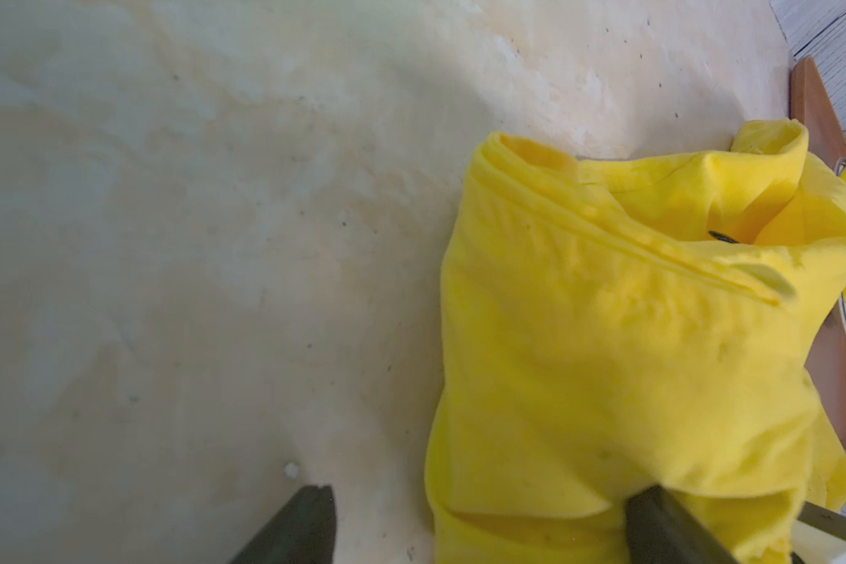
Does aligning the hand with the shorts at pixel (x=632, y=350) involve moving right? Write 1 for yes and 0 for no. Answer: 1
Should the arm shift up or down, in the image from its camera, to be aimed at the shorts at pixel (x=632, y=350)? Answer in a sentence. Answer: In the camera picture, the jaws need to travel toward the shorts at pixel (x=632, y=350) by going up.
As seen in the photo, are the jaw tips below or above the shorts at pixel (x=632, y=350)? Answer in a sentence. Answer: In the photo, the jaw tips are below the shorts at pixel (x=632, y=350).
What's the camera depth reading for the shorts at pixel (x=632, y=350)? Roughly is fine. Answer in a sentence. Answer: Judging by eye, the shorts at pixel (x=632, y=350) are 3 in from the camera.
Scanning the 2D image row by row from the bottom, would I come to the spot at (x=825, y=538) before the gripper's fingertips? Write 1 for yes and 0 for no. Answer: 1.
